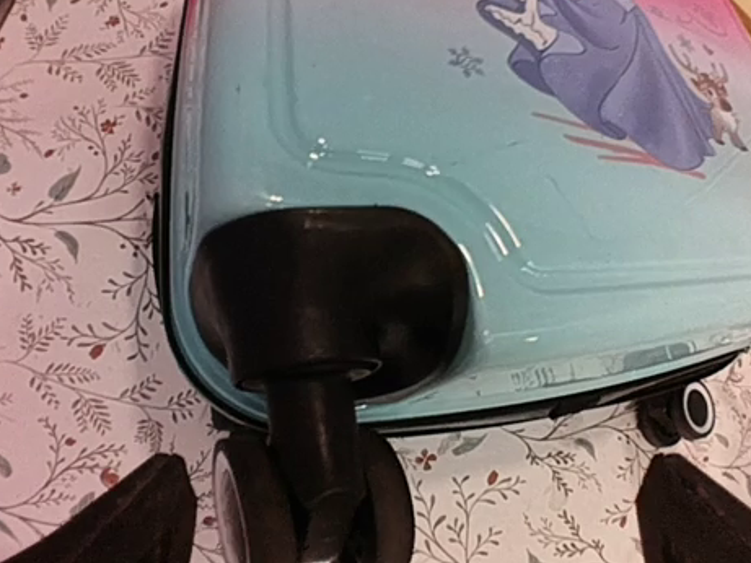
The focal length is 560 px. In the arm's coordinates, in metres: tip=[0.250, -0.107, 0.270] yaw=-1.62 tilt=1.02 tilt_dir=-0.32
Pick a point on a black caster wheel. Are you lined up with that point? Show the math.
Black caster wheel: pixel (254, 523)
Going straight down, the gripper lands at: (343, 492)
Gap right in the image ≈ -0.022 m
Gap up in the image ≈ -0.010 m
Image right, in the arm's axes = (cos(yaw), sin(yaw)) = (cos(-1.62), sin(-1.62)) = (-0.049, -0.999)
Image up, in the arm's axes = (-sin(yaw), cos(yaw)) = (0.999, -0.049)
Move = gap right × image right + gap up × image up = -0.022 × (-0.049, -0.999) + (-0.010) × (0.999, -0.049) = (-0.009, 0.022) m
Target = tip + move = (0.250, -0.107) + (-0.009, 0.022) = (0.241, -0.085) m
Length of the move = √((-0.009)² + 0.022²) = 0.024 m
Lined up (within 0.02 m)? 0.024 ≥ 0.02, so no
